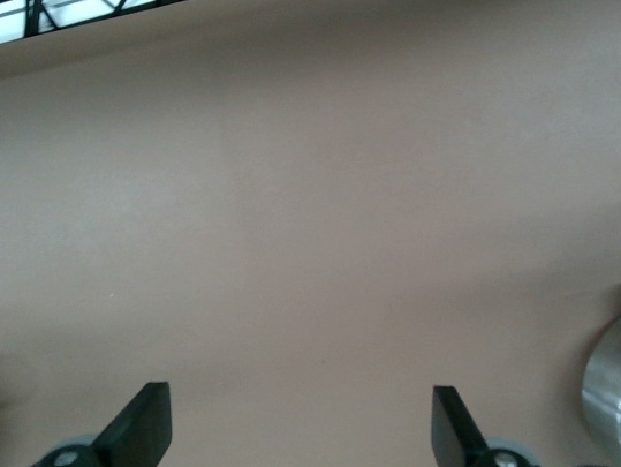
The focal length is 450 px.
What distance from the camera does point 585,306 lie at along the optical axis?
524 mm

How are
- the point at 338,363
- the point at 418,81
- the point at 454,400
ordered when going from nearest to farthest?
the point at 454,400
the point at 418,81
the point at 338,363

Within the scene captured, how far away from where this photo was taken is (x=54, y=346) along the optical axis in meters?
0.582

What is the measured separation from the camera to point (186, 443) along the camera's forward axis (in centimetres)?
57.8

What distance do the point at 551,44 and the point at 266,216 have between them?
1.286 ft

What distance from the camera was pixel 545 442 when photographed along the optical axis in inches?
21.34

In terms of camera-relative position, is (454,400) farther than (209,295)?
No

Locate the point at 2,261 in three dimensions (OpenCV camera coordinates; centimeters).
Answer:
(-38.6, 3.5, 57.8)

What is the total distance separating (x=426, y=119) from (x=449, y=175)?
0.237 feet

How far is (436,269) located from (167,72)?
0.401 meters

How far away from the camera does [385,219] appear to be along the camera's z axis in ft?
1.753

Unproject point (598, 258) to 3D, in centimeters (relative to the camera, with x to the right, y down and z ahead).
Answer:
(34.9, 3.1, 51.8)

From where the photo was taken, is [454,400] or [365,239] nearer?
[454,400]

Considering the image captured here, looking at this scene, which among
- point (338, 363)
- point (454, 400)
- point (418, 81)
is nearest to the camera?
point (454, 400)

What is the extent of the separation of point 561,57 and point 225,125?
40.5 cm

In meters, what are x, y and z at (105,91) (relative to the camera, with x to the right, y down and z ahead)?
(-0.247, -0.171, 0.550)

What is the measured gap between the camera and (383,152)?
528 millimetres

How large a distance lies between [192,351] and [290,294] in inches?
5.67

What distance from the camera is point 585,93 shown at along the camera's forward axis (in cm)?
50.4

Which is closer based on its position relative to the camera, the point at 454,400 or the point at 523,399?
the point at 454,400

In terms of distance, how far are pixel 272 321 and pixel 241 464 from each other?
0.193 m

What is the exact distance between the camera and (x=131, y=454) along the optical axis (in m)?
0.124

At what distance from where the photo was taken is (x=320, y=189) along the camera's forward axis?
1.764ft
